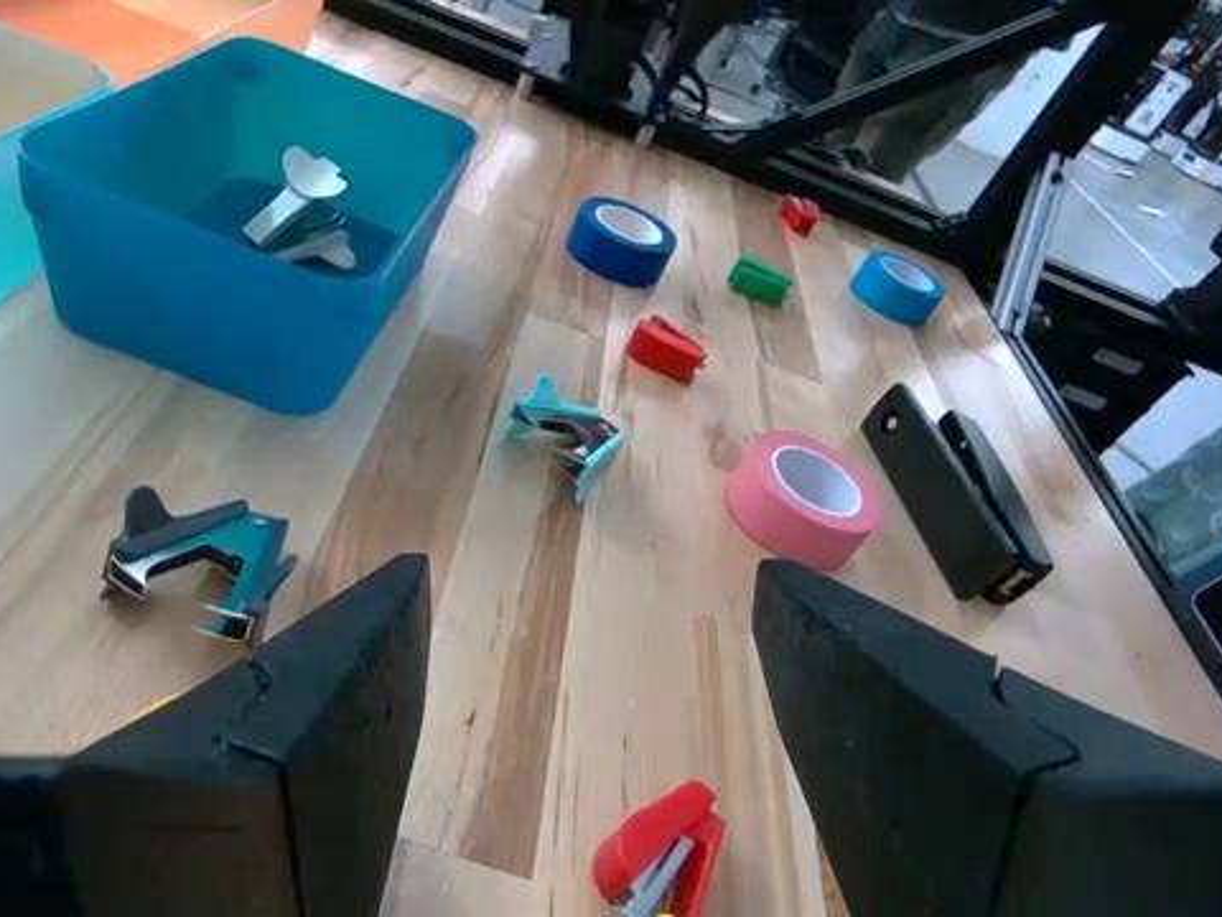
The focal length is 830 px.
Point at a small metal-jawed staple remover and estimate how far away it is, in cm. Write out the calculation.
Position in the image: (225, 536)
Endpoints: (123, 530), (278, 587)
Size in pixels = √((278 − 123)² + (587 − 530)²) = 165 px
Physical size ≈ 4.5 cm
Depth = focal length × physical size / size in pixels = 830 × 4.5 / 165 = 22.6 cm
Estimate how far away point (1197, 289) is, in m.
0.758
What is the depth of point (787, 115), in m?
0.680
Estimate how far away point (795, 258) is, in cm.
61.6
